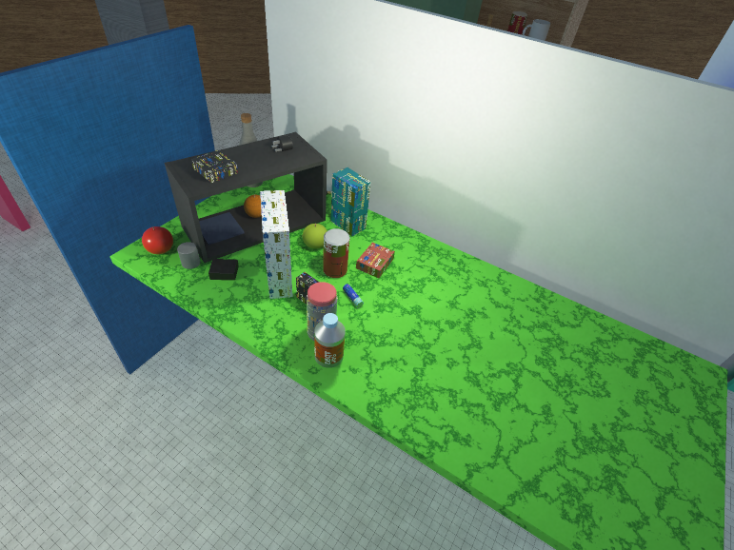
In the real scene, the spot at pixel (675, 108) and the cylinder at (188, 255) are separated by 1.130m, point to point.
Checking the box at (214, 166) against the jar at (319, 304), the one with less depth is the jar.
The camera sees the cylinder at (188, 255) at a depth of 1.110m.
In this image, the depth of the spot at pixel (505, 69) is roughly 1.004m.
